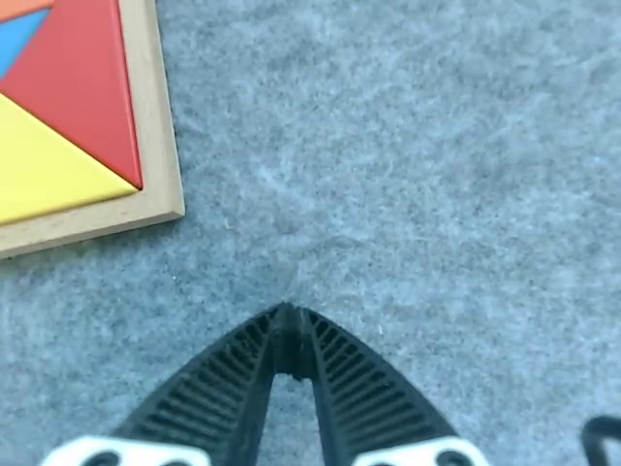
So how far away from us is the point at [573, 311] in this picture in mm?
roughly 126 millimetres
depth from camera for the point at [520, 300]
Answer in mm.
roughly 128 millimetres
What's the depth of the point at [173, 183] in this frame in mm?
roughly 141 millimetres
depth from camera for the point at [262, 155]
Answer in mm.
roughly 144 millimetres
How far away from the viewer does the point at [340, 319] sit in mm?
roughly 134 millimetres
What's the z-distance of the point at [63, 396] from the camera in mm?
roughly 141 millimetres
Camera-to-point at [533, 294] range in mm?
roughly 128 millimetres
